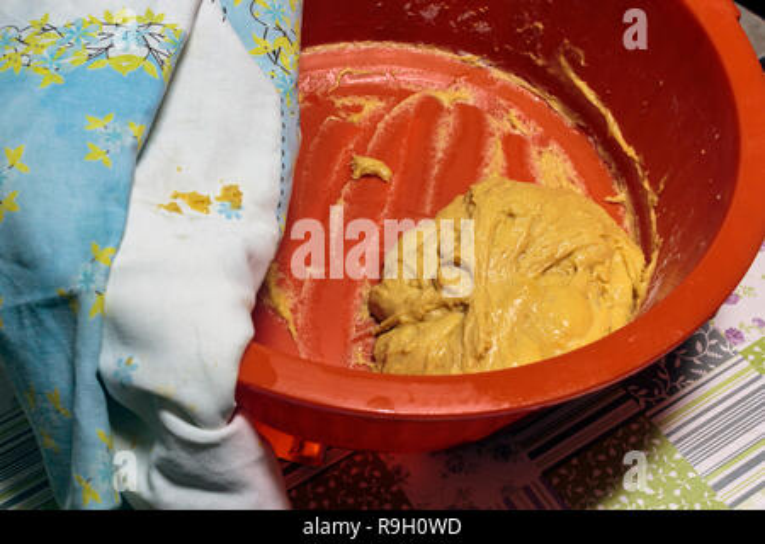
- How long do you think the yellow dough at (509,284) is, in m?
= 0.200
